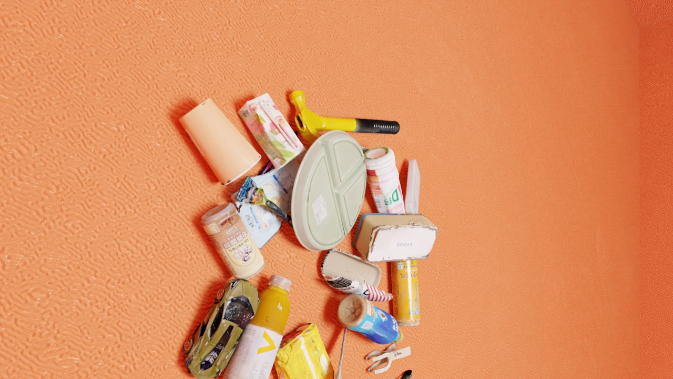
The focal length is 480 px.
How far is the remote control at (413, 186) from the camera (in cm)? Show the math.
Opposite edges: (414, 159), (410, 213)
True size parallel to the image plane: about 12.4 cm
Size in pixels = sqrt((414 - 410)^2 + (213 - 159)^2) = 54 px
Depth = focal length * true size / size in pixels = 480 * 12.4 / 54 = 110.2 cm
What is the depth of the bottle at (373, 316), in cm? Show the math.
Opposite edges: (339, 304), (402, 336)
True size parallel to the image plane: about 13.9 cm
Size in pixels = sqrt((402 - 339)^2 + (336 - 304)^2) = 71 px
Depth = focal length * true size / size in pixels = 480 * 13.9 / 71 = 94.0 cm
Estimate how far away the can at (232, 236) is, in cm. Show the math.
Opposite edges: (214, 207), (252, 276)
True size parallel to the image plane: about 12.5 cm
Size in pixels = sqrt((252 - 214)^2 + (276 - 207)^2) = 79 px
Depth = focal length * true size / size in pixels = 480 * 12.5 / 79 = 75.9 cm
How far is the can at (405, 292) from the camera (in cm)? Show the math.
Opposite edges: (403, 260), (406, 325)
True size parallel to the image plane: about 14.1 cm
Size in pixels = sqrt((406 - 403)^2 + (325 - 260)^2) = 65 px
Depth = focal length * true size / size in pixels = 480 * 14.1 / 65 = 104.1 cm
